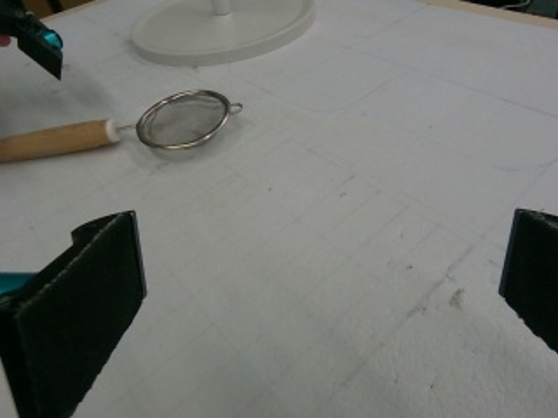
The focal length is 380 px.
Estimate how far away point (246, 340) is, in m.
0.16
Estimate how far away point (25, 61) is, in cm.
42.7
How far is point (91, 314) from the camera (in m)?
0.07
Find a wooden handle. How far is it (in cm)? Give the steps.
Location: (72, 138)
Edge pixels: (35, 130), (40, 158)
Span in the image = sqrt((40 - 35)**2 + (158 - 130)**2) = 28 px
True span ~ 2.0 cm
Distance from the camera = focal length * true span / span in the image = 380 * 2.0 / 28 = 27.1 cm
